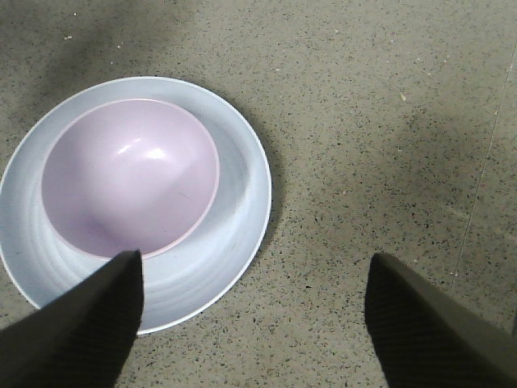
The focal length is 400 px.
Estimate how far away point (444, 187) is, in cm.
36.3
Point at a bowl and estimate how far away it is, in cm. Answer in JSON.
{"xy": [130, 179], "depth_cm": 34.4}
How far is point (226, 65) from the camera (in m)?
0.42
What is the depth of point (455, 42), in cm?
43.0
